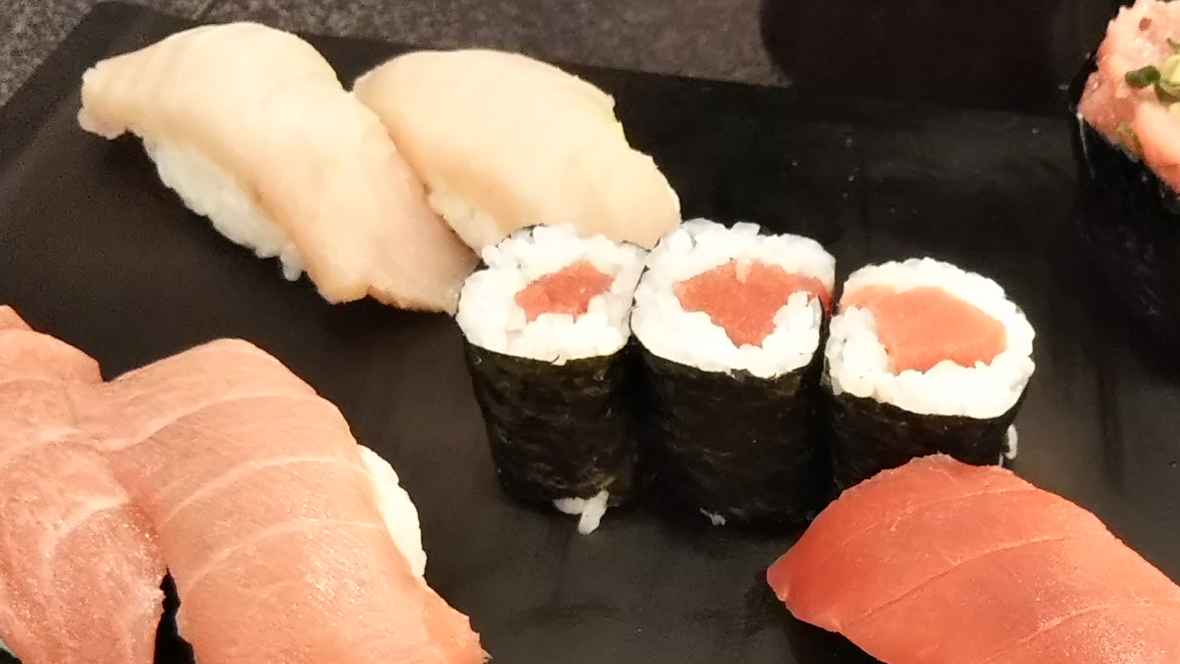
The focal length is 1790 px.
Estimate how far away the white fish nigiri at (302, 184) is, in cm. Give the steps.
Edge pixels: (120, 56), (455, 309)
Physical span ≈ 7.1 cm
Apparent span = √((455 − 120)² + (309 − 56)²) = 420 px
Distance from the camera = focal length × physical span ÷ apparent span = 1790 × 7.1 ÷ 420 = 30.3 cm
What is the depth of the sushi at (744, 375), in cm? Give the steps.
Edge pixels: (737, 223), (727, 523)
Physical span ≈ 4.3 cm
Apparent span = √((737 − 727)² + (523 − 223)²) = 300 px
Distance from the camera = focal length × physical span ÷ apparent span = 1790 × 4.3 ÷ 300 = 25.7 cm
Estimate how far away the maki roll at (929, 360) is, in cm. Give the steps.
Edge pixels: (926, 258), (926, 456)
Physical span ≈ 2.8 cm
Apparent span = 456 − 258 = 198 px
Distance from the camera = focal length × physical span ÷ apparent span = 1790 × 2.8 ÷ 198 = 25.3 cm
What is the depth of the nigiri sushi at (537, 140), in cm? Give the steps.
Edge pixels: (355, 82), (679, 220)
Physical span ≈ 5.7 cm
Apparent span = √((679 − 355)² + (220 − 82)²) = 352 px
Distance from the camera = focal length × physical span ÷ apparent span = 1790 × 5.7 ÷ 352 = 29.0 cm
